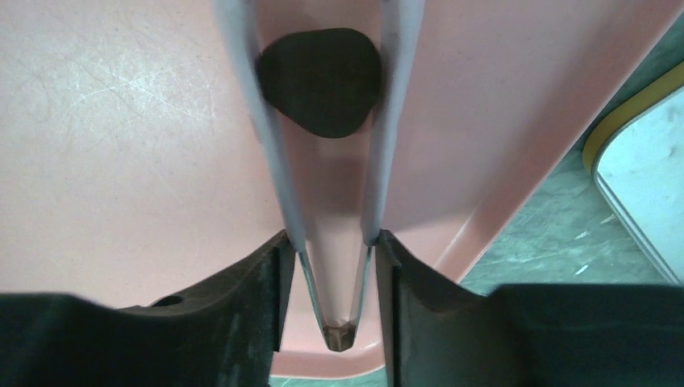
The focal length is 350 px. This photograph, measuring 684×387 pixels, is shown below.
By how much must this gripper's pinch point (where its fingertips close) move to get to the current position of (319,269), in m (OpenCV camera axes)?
(-0.008, 0.018, 0.016)

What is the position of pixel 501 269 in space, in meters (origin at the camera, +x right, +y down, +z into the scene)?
(0.082, 0.042, 0.188)

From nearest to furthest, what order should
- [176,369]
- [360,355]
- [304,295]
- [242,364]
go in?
[176,369] < [242,364] < [304,295] < [360,355]

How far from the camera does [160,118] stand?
112 millimetres

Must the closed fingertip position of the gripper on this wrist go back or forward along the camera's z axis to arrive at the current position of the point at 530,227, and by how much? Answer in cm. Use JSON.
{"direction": "forward", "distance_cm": 2.0}

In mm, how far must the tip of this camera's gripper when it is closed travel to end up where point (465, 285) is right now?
89

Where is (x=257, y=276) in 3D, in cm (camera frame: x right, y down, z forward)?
(-2.4, 2.2, 9.1)

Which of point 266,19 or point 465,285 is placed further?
point 465,285

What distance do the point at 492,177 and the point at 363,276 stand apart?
0.244 ft

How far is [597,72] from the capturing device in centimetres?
11.5

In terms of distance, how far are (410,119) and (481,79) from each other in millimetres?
26

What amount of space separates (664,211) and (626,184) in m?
0.037

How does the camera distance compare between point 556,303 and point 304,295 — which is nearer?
point 556,303

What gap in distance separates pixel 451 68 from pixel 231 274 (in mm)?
91

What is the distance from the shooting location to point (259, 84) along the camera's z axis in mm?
101

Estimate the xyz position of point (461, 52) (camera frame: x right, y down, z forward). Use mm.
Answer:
(35, -43, 109)

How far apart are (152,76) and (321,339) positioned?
0.539ft

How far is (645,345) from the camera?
3.0 cm

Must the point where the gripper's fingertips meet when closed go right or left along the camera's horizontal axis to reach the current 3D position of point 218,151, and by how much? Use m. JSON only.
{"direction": "left", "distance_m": 0.040}

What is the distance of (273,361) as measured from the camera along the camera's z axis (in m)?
0.106

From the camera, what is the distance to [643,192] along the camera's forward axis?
158mm

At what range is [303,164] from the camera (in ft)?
0.422

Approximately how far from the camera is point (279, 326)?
0.380 ft

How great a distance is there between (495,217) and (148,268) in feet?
0.504

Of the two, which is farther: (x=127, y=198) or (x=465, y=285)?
(x=465, y=285)

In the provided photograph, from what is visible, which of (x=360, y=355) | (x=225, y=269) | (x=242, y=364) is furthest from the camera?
(x=360, y=355)

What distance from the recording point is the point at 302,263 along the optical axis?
158mm
